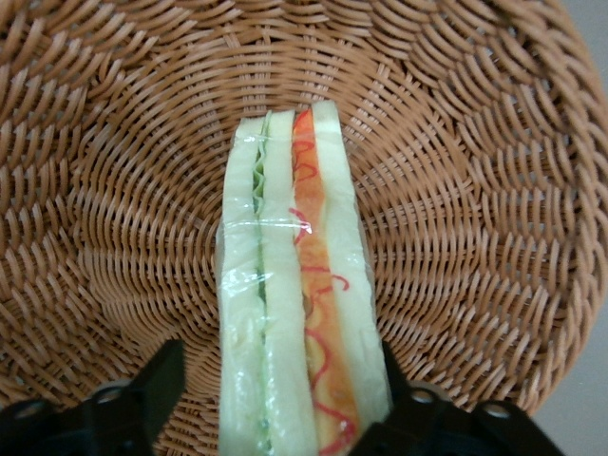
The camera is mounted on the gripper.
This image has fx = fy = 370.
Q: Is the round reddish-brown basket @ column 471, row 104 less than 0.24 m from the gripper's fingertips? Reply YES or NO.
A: YES
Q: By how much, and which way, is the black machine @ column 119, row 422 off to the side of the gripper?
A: Left 0.04 m
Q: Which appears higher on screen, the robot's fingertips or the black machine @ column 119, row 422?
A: The robot's fingertips
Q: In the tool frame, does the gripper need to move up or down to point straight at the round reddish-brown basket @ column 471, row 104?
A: Up
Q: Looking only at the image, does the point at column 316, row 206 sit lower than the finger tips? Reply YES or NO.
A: NO
